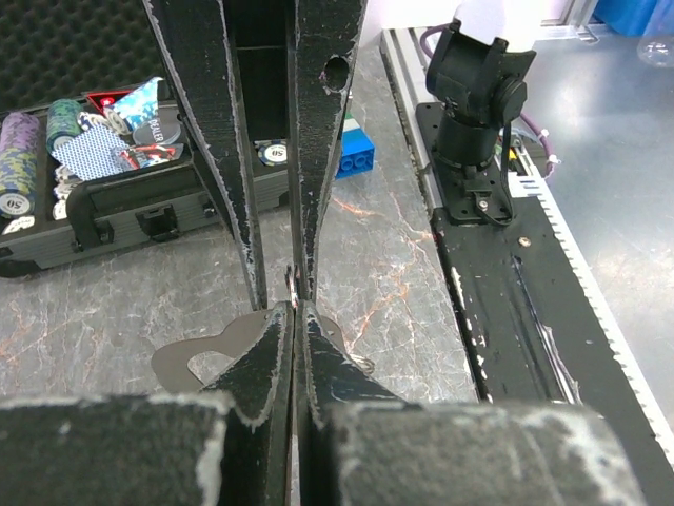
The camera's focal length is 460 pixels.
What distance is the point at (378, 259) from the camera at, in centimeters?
That's 45.0 centimeters.
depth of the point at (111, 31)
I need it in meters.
The depth is 0.534 meters.
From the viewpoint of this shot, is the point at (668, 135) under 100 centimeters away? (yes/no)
Yes.
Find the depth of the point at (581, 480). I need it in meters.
0.031 meters, roughly.
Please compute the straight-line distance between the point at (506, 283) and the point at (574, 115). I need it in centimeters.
About 29.1 centimeters.
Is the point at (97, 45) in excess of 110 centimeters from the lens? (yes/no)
No.
